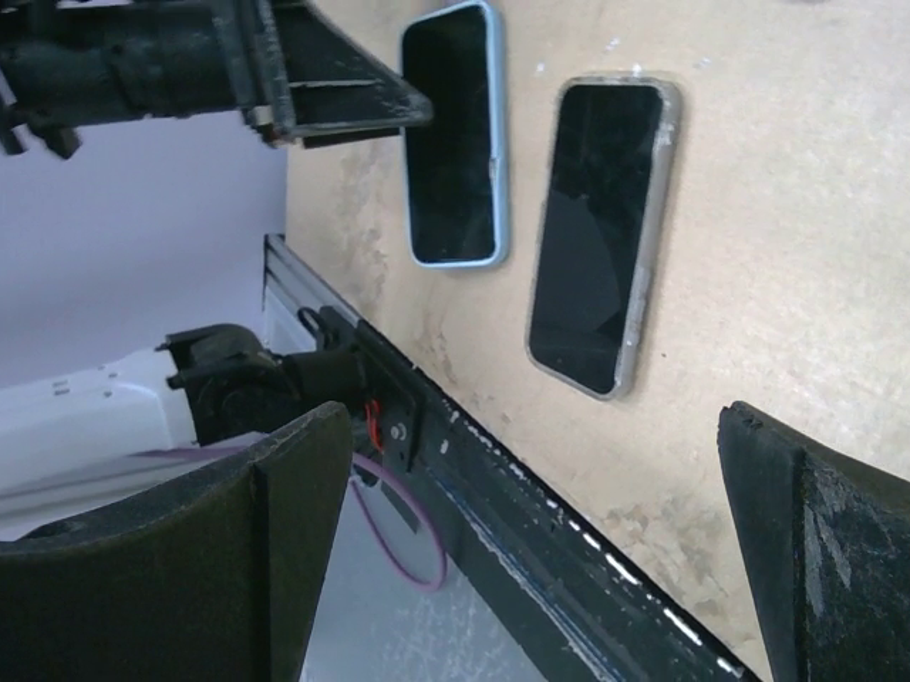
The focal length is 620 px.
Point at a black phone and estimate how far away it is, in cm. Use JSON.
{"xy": [620, 112], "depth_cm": 28.1}
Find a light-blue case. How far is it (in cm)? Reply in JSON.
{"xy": [494, 50], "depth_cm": 35.0}
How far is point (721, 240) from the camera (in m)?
0.258
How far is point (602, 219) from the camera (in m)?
0.296
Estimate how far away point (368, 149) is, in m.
0.504
